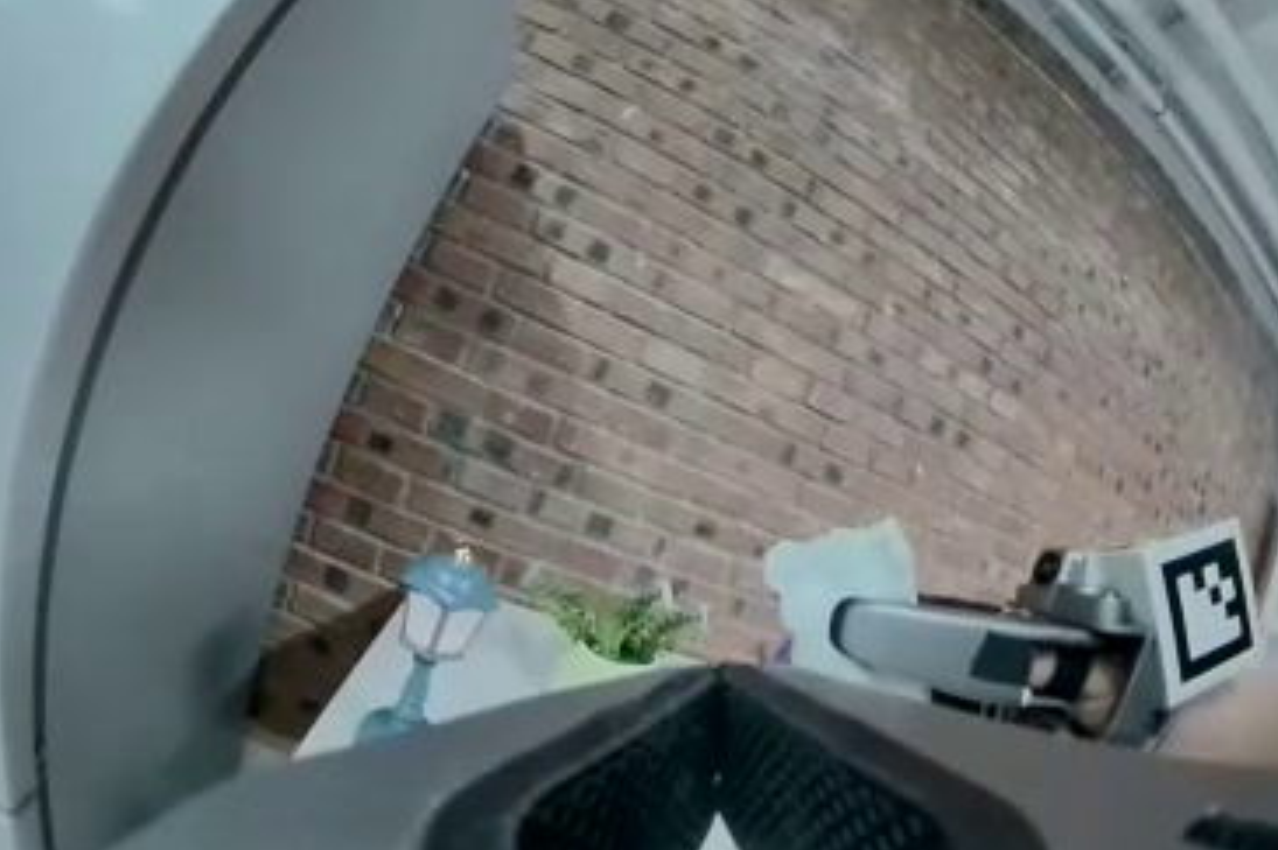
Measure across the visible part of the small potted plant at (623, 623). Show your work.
Real size: about 15.0 cm
Opposite edges: (564, 636), (691, 610)
Size in the image = sqrt((691 - 564)^2 + (636 - 610)^2) = 130 px
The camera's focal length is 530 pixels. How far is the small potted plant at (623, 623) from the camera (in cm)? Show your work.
Distance from the camera = focal length * real size / size in the image = 530 * 15.0 / 130 = 61.2 cm
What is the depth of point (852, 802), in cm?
6.4
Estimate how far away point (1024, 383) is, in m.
1.103
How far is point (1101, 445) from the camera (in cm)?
121.1
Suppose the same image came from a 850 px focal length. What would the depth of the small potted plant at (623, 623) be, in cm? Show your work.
Distance from the camera = focal length * real size / size in the image = 850 * 15.0 / 130 = 98.1 cm
